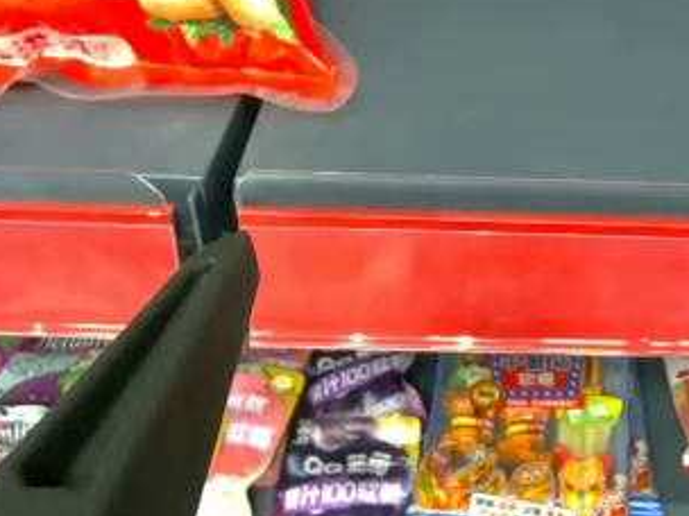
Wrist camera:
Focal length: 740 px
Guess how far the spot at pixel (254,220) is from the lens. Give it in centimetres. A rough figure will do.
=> 21 centimetres
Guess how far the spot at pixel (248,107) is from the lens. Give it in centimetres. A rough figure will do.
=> 24 centimetres
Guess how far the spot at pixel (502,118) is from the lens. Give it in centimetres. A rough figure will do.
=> 22 centimetres
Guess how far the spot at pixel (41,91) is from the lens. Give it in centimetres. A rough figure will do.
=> 25 centimetres
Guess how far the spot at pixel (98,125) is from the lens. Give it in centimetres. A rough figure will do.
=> 24 centimetres
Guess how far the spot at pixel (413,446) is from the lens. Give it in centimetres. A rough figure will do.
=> 54 centimetres
